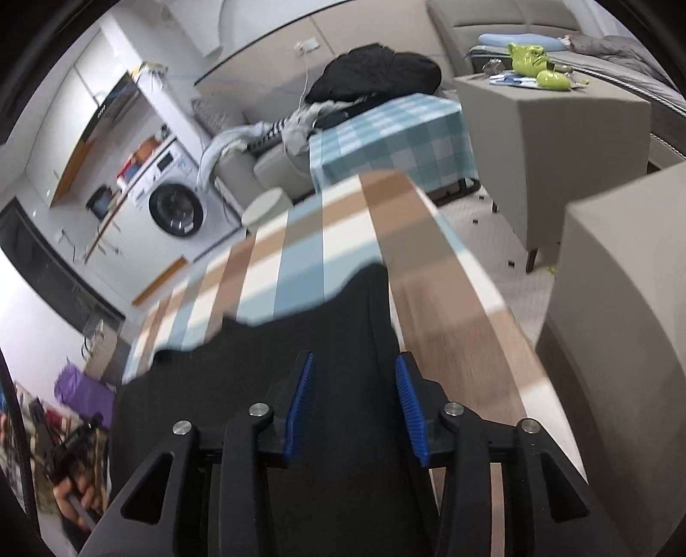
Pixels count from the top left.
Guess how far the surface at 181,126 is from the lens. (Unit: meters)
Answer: approximately 1.218 m
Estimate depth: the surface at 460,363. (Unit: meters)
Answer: approximately 0.165 m
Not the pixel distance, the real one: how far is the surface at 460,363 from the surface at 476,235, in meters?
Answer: approximately 0.804 m
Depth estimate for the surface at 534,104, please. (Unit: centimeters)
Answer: approximately 29.0 cm
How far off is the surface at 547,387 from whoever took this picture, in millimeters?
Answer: approximately 128 mm
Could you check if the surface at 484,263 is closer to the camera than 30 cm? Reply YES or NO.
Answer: NO
